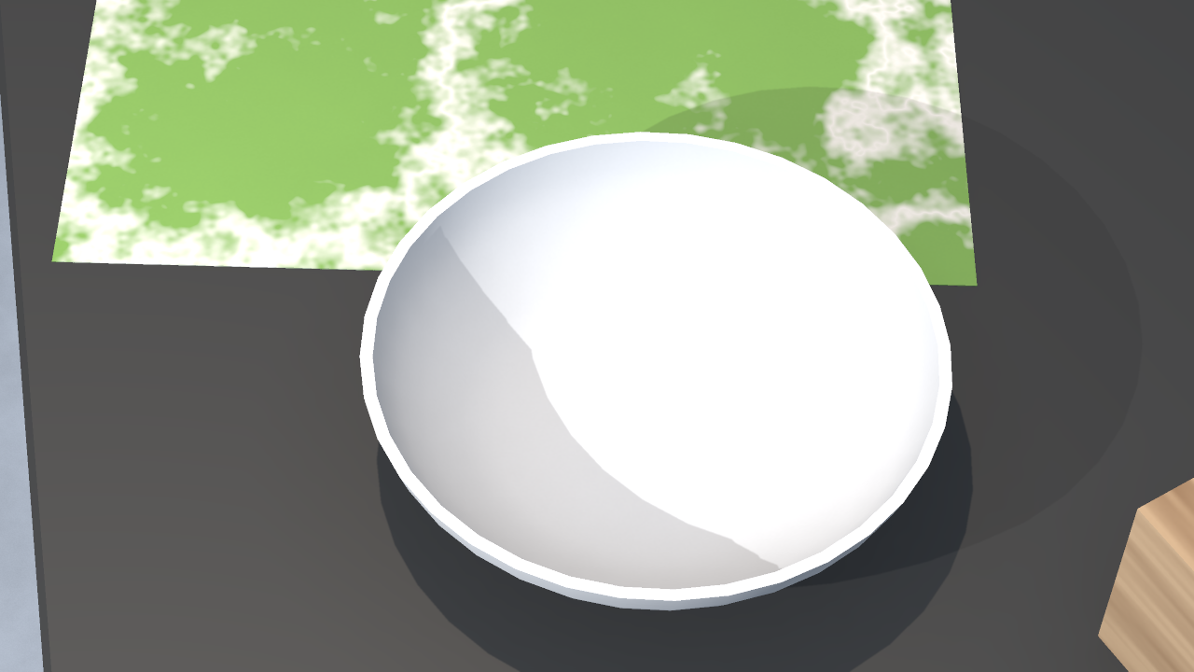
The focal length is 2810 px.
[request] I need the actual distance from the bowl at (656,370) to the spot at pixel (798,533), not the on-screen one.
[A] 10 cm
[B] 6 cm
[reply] B
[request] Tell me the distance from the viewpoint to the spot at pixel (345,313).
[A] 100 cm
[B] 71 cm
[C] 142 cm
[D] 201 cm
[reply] B
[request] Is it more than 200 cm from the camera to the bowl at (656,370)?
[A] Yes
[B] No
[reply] B
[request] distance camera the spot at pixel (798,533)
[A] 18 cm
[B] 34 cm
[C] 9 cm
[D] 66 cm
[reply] D
